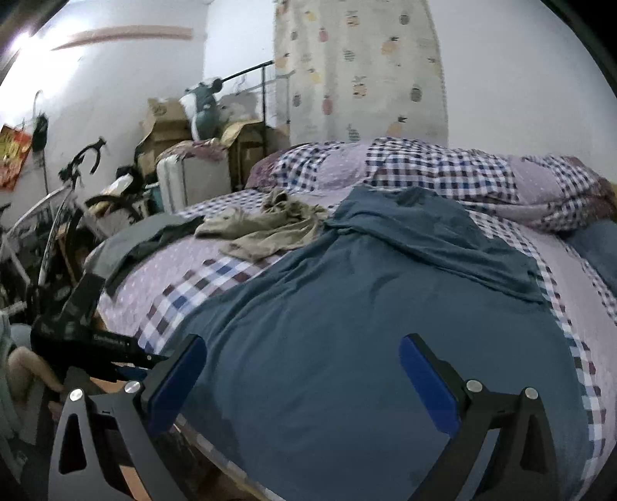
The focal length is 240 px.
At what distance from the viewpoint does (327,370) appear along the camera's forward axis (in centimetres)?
22.1

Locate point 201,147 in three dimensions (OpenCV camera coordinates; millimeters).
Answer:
(-617, -716, 1196)

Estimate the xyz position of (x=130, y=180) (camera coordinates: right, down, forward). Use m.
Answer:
(-1.221, -0.609, 1.248)

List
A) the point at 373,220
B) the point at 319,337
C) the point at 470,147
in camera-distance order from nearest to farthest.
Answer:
the point at 319,337 < the point at 373,220 < the point at 470,147

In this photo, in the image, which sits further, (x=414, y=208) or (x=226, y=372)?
(x=414, y=208)

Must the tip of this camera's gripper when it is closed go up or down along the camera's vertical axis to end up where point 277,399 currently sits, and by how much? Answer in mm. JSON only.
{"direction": "down", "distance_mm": 91}

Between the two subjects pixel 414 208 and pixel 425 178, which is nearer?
pixel 414 208

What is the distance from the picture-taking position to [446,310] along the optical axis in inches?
10.63

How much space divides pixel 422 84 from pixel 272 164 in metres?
1.005

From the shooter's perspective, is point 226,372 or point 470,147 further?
point 470,147

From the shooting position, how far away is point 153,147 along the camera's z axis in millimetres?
1241

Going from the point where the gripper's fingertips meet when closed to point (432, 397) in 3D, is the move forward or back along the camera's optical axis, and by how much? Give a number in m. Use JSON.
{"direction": "back", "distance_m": 0.057}

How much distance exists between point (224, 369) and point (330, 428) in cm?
13.1

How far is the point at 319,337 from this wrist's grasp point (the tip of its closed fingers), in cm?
13.5

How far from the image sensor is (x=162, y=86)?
1.384 m

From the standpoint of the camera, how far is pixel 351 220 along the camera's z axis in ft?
1.515

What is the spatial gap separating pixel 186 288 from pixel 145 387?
0.326 metres

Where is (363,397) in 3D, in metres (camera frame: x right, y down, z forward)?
(0.053, 0.120, 0.190)

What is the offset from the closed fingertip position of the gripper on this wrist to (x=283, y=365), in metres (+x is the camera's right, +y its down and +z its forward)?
(-0.024, 0.066, 0.103)

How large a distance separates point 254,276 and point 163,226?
1.086 feet

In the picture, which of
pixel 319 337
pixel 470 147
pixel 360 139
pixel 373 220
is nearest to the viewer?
pixel 319 337

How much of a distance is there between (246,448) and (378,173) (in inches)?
37.56

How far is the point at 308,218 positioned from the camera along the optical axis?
22.46 inches

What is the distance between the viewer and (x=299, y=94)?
4.409ft

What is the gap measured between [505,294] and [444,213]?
0.246m

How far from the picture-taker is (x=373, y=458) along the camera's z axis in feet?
0.462

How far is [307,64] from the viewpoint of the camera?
1.194 m
